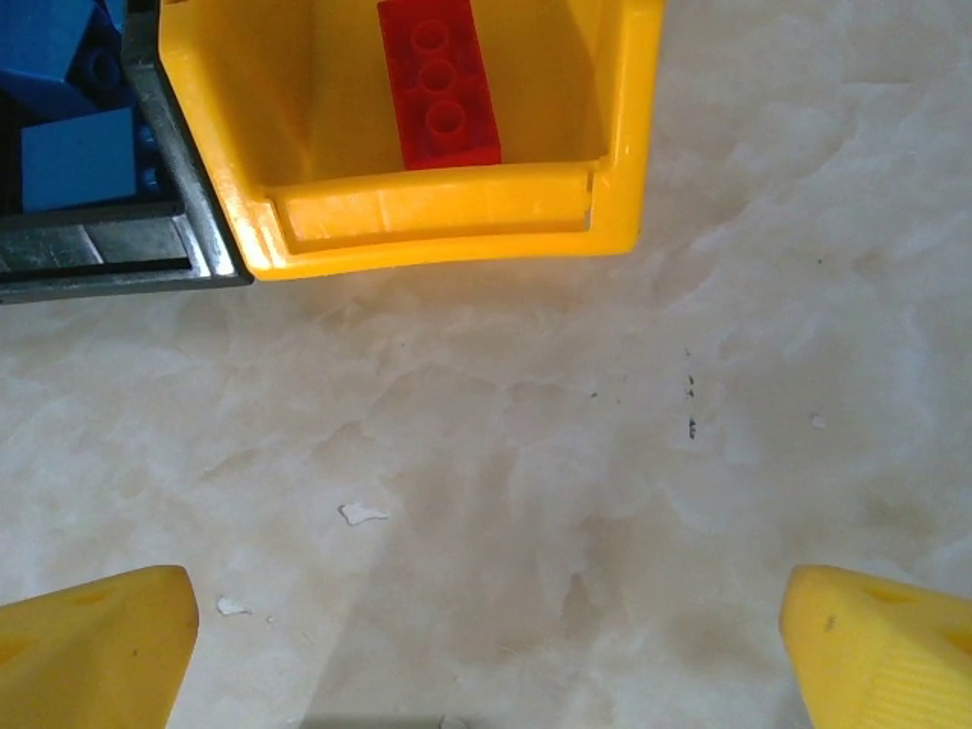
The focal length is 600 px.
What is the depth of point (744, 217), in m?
0.208
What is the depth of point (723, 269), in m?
0.205
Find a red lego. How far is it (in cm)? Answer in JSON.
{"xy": [441, 87], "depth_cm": 20.0}
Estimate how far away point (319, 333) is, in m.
0.212
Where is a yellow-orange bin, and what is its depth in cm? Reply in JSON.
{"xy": [278, 82], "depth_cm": 19.3}
